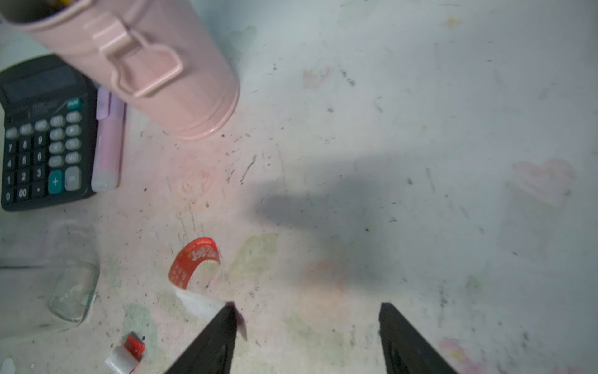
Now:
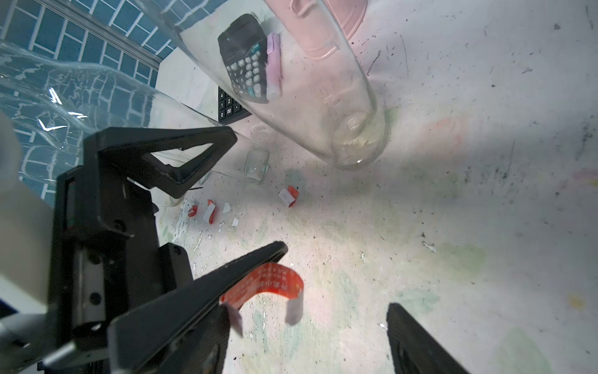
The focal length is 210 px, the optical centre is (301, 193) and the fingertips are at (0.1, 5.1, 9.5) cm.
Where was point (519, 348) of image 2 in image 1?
out of view
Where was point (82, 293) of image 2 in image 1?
out of view
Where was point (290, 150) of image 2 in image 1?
[133, 273]
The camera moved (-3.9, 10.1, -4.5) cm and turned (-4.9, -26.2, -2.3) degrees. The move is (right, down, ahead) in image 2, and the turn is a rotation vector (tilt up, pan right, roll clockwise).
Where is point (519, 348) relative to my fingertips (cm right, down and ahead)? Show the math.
Same point in image 1: out of view, so can't triangulate
Estimated depth ≈ 14.0 cm
Right of the camera ≈ 14.6 cm
Down from the camera ≈ 9.7 cm
From the fingertips = (right, down, depth) - fingertips = (14.6, 9.7, 14.0) - (0.1, 5.1, 9.5) = (14.5, 4.6, 4.5) cm
If I closed now, would that point be between the fingertips? no
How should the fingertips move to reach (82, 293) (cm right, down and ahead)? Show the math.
Same point in image 1: out of view, so can't triangulate
Estimated depth ≈ 9.1 cm
Right of the camera ≈ -9.5 cm
Down from the camera ≈ 4.0 cm
From the fingertips = (right, down, depth) - fingertips = (-9.5, 4.0, 9.1) - (0.1, 5.1, 9.5) = (-9.6, -1.1, -0.4) cm
If I closed now, would that point be between the fingertips? no
